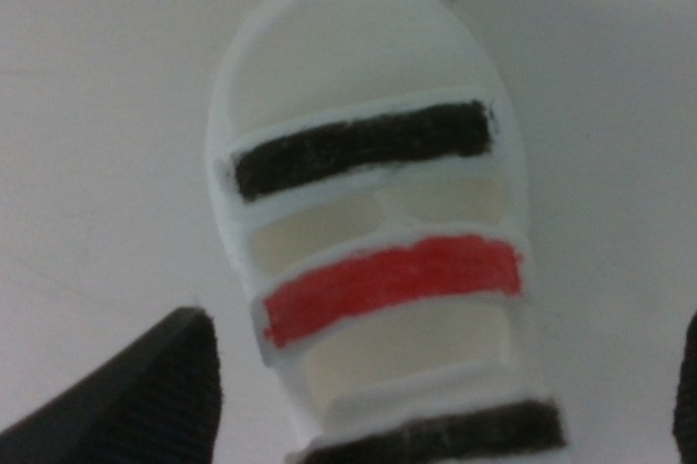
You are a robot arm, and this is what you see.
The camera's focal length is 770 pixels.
(1) What lateral and vertical jog brings the TCP onto the line toward the shoe at (x=374, y=252)? [cm]
Solution: 1.3 centimetres to the left, then 1.3 centimetres up.
